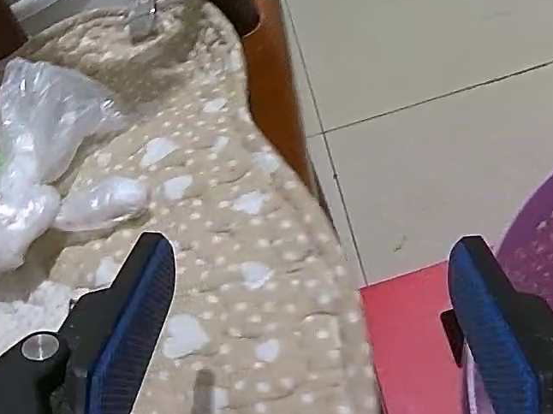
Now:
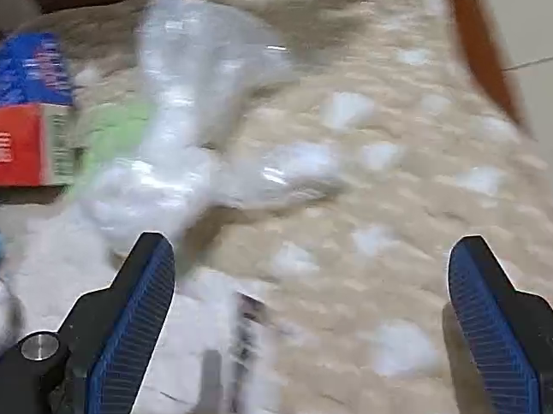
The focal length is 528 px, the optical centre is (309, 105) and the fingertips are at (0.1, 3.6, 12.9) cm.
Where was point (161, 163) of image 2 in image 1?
[9, 196]
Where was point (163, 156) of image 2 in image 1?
[11, 190]
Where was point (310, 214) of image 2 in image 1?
[123, 234]
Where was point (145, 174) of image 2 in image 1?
out of view
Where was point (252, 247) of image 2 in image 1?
[83, 263]
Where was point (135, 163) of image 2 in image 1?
out of view
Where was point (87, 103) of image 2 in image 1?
out of view
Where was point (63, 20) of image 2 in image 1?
out of view
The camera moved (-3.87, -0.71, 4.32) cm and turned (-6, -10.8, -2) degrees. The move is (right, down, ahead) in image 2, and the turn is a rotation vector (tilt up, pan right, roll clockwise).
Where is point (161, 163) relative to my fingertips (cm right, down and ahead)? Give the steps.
Match in image 1: (9, 196)
Lens distortion: too large to triangulate
Depth by eye ≈ 18.1 cm
Right of the camera ≈ -5.3 cm
Down from the camera ≈ 2.1 cm
Offset = (right, down, depth) - fingertips = (-5.3, 2.1, 18.1) - (0.1, 3.6, 12.9) = (-5.4, -1.5, 5.2) cm
If I closed now, would that point be between the fingertips? no
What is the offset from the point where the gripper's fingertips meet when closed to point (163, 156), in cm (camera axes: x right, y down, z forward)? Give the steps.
Match in image 1: (11, 190)
Lens distortion: too large to triangulate
Depth by eye ≈ 18.3 cm
Right of the camera = (x - centre x) × depth / focal length = (163 - 309) × 18.3 / 528 = -5.1 cm
Down from the camera = (y - centre y) × depth / focal length = (156 - 105) × 18.3 / 528 = 1.8 cm
Offset = (right, down, depth) - fingertips = (-5.1, 1.8, 18.3) - (0.1, 3.6, 12.9) = (-5.2, -1.8, 5.4) cm
If I closed now, would that point be between the fingertips? no
